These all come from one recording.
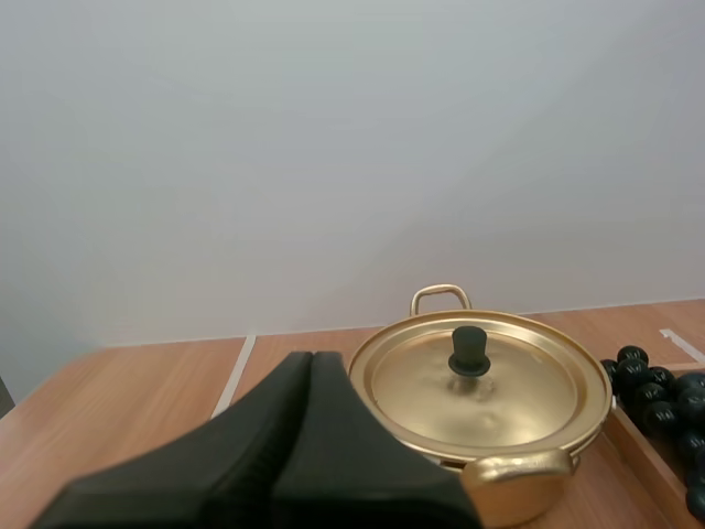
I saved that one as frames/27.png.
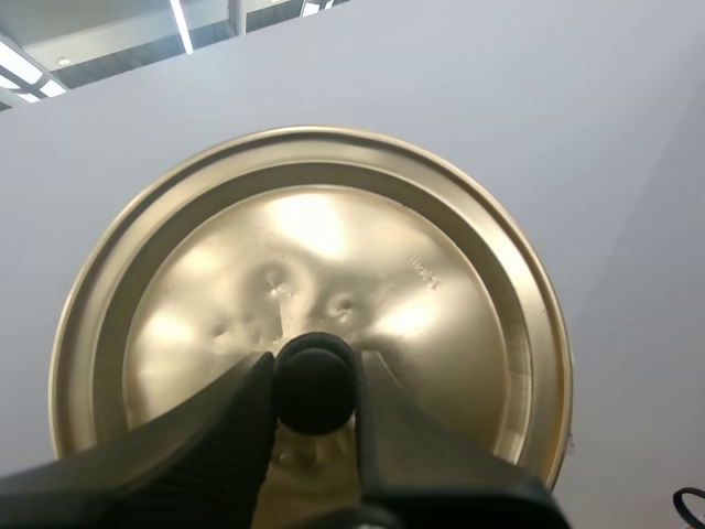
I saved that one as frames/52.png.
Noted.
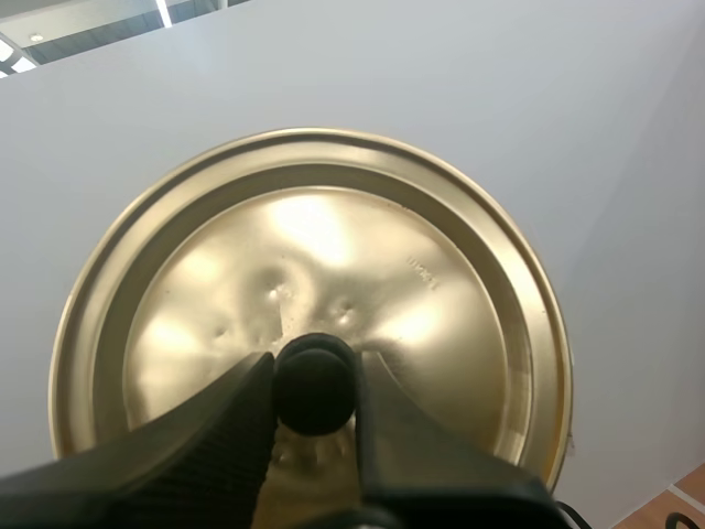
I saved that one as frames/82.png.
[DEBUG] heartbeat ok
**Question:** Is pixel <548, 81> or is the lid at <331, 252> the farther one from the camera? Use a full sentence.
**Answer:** When pixel <548, 81> and the lid at <331, 252> are compared by camera distance, the farther is pixel <548, 81>.

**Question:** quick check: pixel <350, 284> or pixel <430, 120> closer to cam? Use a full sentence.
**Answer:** Comparing how far pixel <350, 284> and pixel <430, 120> are from the camera, the nearer is pixel <350, 284>.

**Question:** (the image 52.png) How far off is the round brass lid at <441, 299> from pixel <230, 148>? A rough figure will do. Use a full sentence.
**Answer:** In the real scene, pixel <230, 148> and the round brass lid at <441, 299> are separated by 3in, point to point.

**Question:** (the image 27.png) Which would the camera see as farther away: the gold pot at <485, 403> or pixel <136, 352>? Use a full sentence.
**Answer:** Of the gold pot at <485, 403> and pixel <136, 352>, the camera is farther from pixel <136, 352>.

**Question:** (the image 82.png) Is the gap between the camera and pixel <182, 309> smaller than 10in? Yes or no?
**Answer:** yes

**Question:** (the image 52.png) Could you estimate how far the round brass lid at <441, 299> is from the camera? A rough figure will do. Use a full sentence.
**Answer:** The scene depth at the round brass lid at <441, 299> is 6in.

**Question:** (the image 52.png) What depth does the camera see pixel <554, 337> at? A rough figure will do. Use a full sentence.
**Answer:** Pixel <554, 337> sits 6in from the camera.

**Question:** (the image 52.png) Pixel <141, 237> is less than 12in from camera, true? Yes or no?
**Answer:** yes

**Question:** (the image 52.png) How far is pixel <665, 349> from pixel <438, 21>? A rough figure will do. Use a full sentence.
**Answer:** Going straight from pixel <665, 349> to pixel <438, 21> covers 20in.

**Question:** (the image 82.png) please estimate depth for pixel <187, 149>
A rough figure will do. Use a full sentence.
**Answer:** The z-distance from the camera to pixel <187, 149> is 16in.

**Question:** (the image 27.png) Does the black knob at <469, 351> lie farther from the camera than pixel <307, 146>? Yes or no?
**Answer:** no

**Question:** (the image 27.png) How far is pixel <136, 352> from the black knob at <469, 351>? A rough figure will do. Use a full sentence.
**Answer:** From pixel <136, 352> to the black knob at <469, 351> it is 16in.

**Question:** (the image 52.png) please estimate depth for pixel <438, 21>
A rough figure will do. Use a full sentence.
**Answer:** Measured from the camera, pixel <438, 21> is 17in away.

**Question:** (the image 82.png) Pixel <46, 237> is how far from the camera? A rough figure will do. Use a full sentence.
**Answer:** The distance between the lens and pixel <46, 237> is 15in.

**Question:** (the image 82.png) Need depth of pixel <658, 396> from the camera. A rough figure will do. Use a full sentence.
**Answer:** The distance between the camera and pixel <658, 396> comes out to 24in.

